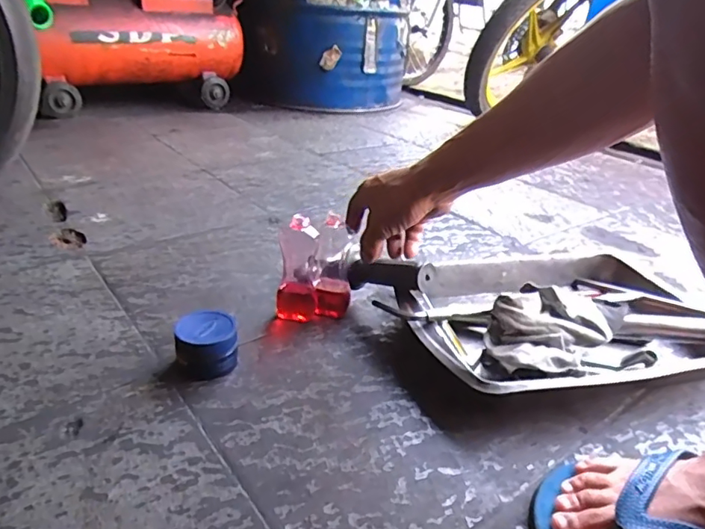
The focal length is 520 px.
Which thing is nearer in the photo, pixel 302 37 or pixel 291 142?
pixel 291 142

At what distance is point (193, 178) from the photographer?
1044mm

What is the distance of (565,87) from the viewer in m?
0.413

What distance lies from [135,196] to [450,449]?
74.1cm

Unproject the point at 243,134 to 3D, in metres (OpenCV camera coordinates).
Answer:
(-0.287, -0.341, 1.365)

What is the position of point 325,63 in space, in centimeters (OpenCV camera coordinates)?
(-8.1, -61.5, 159.1)

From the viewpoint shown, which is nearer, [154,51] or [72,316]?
[72,316]

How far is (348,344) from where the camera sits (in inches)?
23.09

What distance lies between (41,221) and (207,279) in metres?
0.354

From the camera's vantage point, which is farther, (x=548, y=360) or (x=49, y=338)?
(x=49, y=338)

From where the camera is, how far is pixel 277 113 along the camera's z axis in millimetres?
1607

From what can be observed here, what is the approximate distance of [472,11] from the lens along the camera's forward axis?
7.928 feet

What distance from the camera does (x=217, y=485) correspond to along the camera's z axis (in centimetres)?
41.3

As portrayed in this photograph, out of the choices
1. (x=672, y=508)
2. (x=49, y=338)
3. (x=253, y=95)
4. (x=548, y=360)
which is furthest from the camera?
(x=253, y=95)

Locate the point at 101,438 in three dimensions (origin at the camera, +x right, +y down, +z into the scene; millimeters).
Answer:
(-216, 149, 447)

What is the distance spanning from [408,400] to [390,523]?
137 mm

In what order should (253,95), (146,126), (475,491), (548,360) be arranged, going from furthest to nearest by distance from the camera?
(253,95)
(146,126)
(548,360)
(475,491)

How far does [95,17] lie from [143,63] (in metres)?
0.163

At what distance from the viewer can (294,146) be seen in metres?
1.292

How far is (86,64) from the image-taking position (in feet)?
4.847

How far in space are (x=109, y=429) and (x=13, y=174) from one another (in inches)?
30.08

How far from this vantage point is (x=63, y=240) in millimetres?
784

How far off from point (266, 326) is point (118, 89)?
132.1 cm
